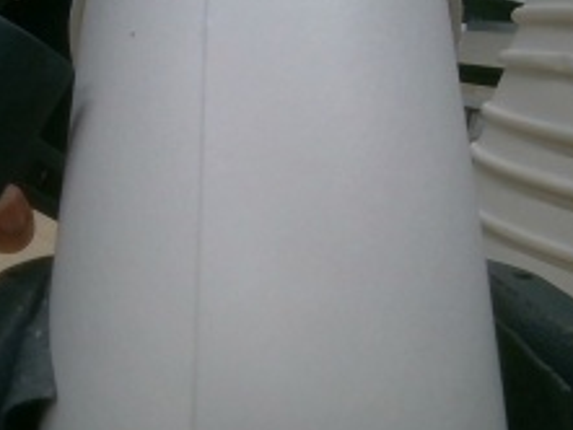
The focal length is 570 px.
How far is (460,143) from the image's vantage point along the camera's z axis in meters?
0.077

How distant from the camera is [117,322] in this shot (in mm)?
58

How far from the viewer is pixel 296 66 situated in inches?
2.55

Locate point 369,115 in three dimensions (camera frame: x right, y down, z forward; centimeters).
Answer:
(0.9, -1.1, 6.6)

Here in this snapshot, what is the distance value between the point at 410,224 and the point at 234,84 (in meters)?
0.025

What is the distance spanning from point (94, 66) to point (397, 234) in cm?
4.4

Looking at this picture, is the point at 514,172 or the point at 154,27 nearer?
the point at 154,27

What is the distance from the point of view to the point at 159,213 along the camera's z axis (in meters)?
0.060

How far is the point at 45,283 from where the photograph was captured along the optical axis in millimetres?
75

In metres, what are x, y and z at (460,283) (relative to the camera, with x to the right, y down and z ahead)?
(0.020, 0.008, 0.068)

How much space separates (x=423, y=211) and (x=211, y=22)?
3.3 cm

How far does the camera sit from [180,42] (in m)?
0.065

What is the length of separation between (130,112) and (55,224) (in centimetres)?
46.0

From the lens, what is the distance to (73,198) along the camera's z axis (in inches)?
2.74

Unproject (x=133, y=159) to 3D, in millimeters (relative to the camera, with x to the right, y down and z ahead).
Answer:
(-17, -6, 63)

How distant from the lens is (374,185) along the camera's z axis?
2.51 inches

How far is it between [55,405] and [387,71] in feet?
0.178

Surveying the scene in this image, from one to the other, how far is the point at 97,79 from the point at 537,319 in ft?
0.213

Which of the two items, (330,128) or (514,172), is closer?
(330,128)

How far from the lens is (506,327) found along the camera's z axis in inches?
3.21
